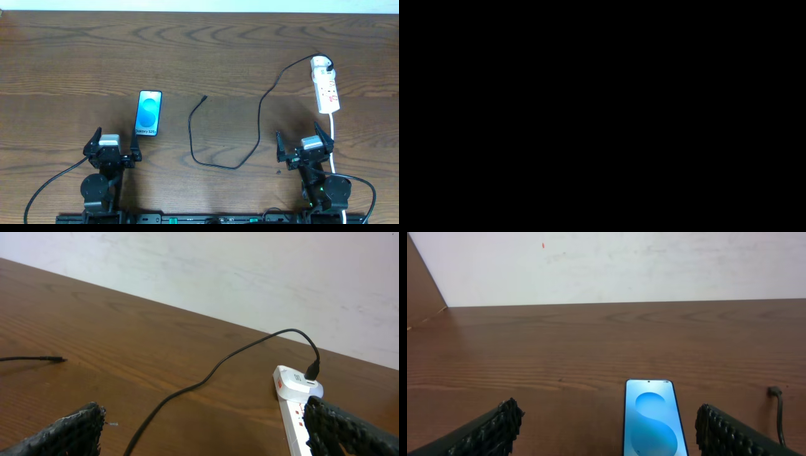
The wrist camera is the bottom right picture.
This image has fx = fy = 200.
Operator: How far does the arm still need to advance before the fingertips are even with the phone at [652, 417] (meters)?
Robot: 0.128 m
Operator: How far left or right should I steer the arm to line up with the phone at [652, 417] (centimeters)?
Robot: 6.0 cm right
